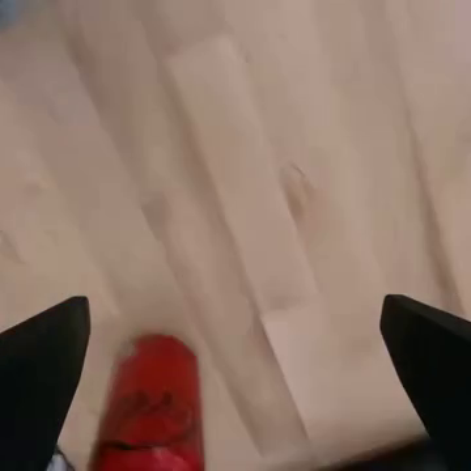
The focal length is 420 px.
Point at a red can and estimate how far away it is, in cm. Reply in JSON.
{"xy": [149, 427], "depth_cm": 21.4}
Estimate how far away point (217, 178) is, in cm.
27.4
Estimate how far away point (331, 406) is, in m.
0.336
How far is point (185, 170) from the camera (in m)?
0.272
